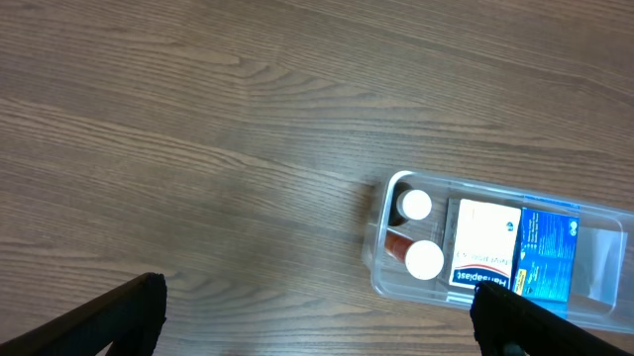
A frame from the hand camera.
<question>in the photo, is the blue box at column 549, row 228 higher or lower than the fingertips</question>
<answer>Higher.</answer>
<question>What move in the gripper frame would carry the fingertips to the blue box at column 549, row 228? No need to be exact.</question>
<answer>Right: 29 cm, down: 16 cm, forward: 27 cm.</answer>
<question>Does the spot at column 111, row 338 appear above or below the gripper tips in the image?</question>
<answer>Below.</answer>
